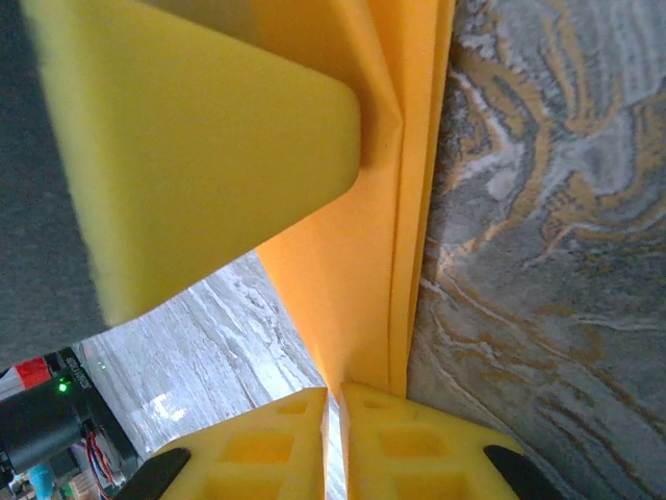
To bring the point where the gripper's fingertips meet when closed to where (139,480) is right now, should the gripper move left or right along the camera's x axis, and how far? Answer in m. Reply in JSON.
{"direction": "left", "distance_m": 0.028}

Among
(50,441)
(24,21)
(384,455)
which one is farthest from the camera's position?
(50,441)

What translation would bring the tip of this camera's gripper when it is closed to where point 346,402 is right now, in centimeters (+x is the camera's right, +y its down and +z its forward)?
(0.1, -0.5, -1.3)

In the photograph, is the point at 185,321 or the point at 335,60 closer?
the point at 335,60

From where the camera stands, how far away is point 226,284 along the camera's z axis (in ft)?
0.393

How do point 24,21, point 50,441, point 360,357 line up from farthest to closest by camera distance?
point 50,441
point 360,357
point 24,21

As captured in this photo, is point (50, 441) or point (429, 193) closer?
point (429, 193)

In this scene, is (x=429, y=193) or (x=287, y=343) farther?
(x=287, y=343)

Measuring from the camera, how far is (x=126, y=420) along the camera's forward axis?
0.965 feet

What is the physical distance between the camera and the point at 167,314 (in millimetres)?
163

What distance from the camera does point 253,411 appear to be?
0.251ft

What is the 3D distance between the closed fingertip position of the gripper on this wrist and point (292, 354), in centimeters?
1.9

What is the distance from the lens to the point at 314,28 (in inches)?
2.43

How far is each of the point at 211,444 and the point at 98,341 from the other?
0.254 metres

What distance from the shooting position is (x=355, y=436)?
0.068 m

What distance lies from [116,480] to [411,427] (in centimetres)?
37.0

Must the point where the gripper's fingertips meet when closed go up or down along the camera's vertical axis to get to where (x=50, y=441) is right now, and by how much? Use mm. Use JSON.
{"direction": "down", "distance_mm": 123}

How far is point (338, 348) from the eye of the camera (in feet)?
0.285

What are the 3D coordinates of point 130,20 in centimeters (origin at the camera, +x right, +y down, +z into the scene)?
(-1.9, -2.1, 3.7)

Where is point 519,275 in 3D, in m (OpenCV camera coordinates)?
(0.026, 0.004, 0.057)

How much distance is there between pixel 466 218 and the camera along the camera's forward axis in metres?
0.060

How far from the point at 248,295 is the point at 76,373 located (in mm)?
333

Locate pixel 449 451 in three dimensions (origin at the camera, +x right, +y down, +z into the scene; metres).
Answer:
(0.019, 0.033, 0.066)

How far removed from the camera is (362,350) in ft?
0.270

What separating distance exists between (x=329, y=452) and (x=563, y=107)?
9.7cm

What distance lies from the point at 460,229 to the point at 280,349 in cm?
6.5
